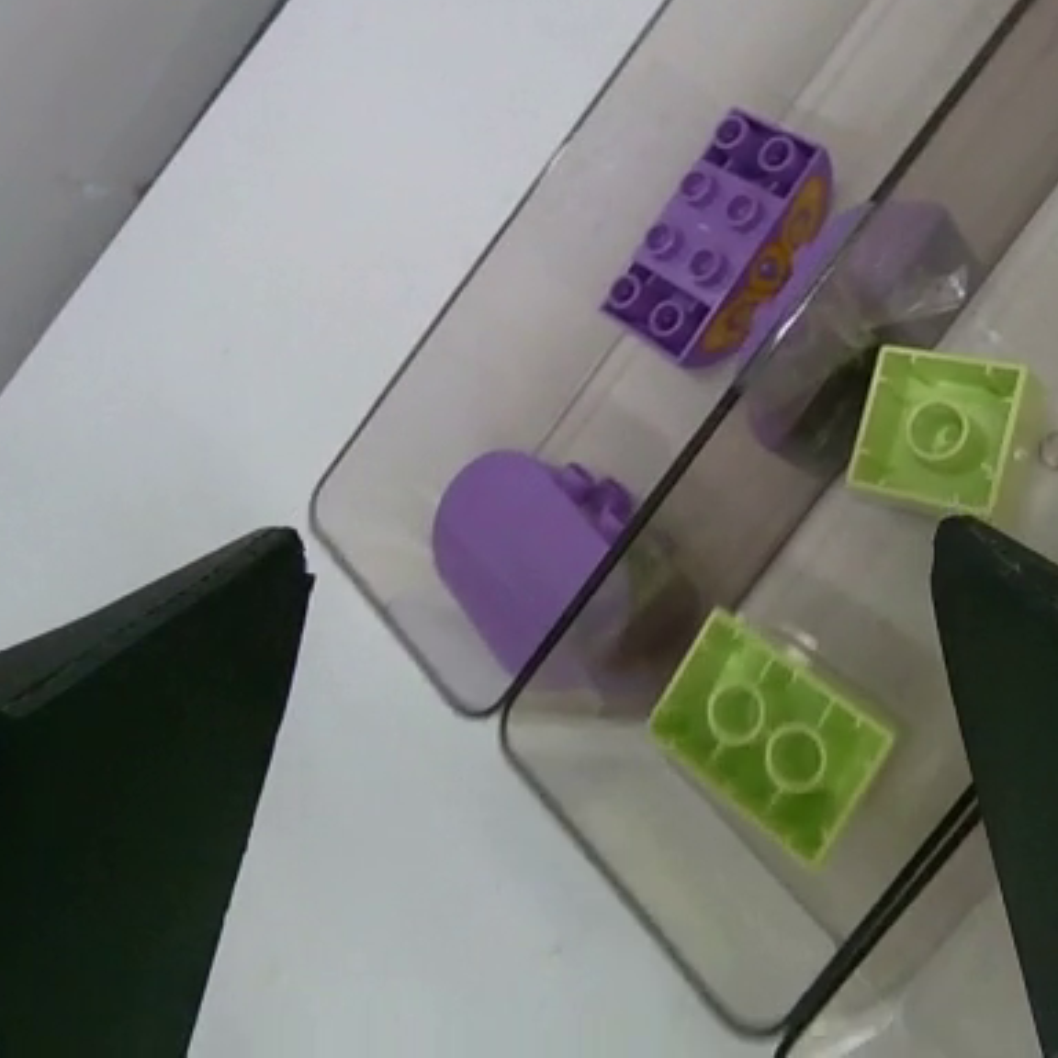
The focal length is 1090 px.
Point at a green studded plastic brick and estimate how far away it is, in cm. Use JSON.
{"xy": [745, 714], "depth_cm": 22.8}
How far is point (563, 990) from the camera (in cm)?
25.4
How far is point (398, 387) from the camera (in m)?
0.26
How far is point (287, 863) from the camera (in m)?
0.31
